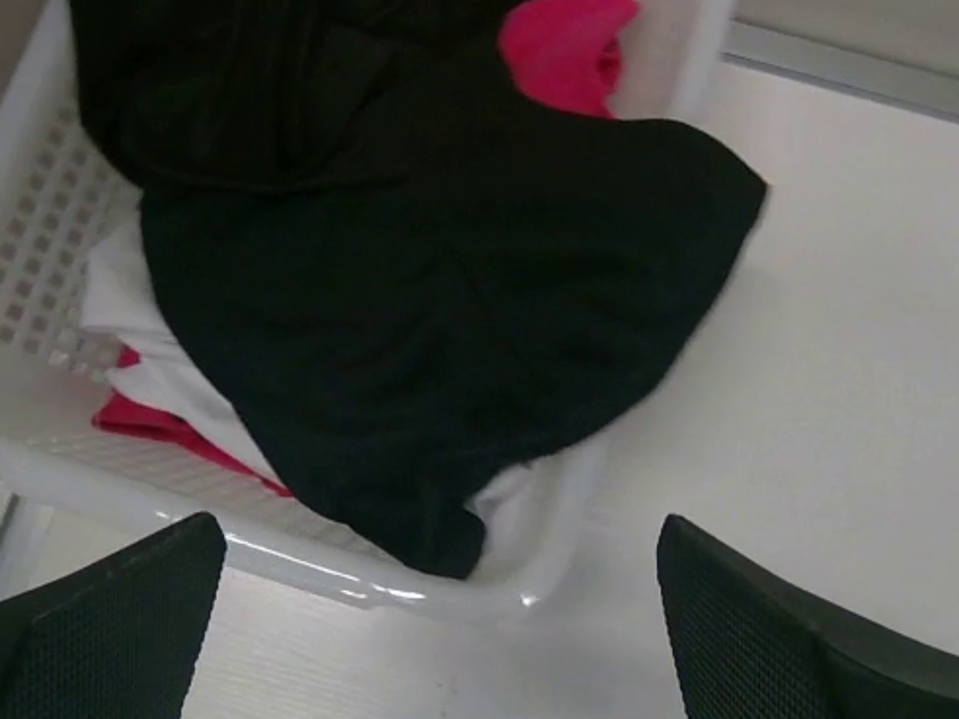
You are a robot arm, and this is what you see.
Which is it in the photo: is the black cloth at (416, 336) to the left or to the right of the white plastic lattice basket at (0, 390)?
right
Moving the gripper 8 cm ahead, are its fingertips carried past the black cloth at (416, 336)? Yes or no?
no
